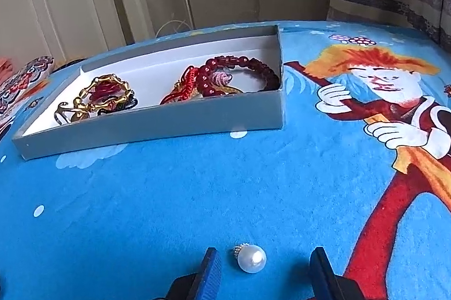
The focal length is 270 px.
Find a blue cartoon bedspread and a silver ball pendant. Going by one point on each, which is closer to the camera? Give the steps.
Blue cartoon bedspread: pixel (93, 233), depth ~ 15.3 cm
Silver ball pendant: pixel (249, 255), depth ~ 12.5 cm
Comparison: 12.5 < 15.3
Closer to the camera: silver ball pendant
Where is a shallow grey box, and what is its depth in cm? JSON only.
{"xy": [247, 111], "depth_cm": 18.4}
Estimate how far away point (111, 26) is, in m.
0.756
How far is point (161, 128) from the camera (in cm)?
19.5
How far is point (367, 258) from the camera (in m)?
0.129
